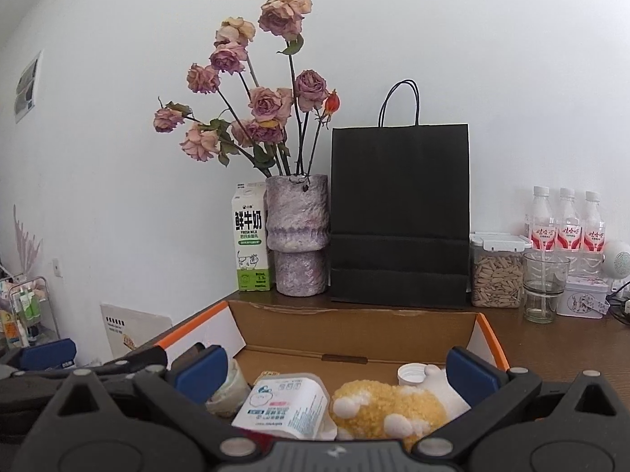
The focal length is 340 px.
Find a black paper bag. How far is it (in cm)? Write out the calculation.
Position in the image: (400, 214)
Endpoints: (331, 192), (469, 194)
Apparent size = sqrt((469 - 331)**2 + (194 - 192)**2) = 138 px
True size ~ 24.6 cm
Distance = focal length * true size / apparent size = 340 * 24.6 / 138 = 60.6 cm
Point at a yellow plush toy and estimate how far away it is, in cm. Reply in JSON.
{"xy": [382, 412], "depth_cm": 23.7}
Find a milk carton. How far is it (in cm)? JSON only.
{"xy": [250, 243], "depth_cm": 69.7}
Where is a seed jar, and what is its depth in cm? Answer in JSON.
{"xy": [495, 272], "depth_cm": 55.4}
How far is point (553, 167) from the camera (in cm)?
56.4
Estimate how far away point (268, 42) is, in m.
0.668
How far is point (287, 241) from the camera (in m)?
0.643
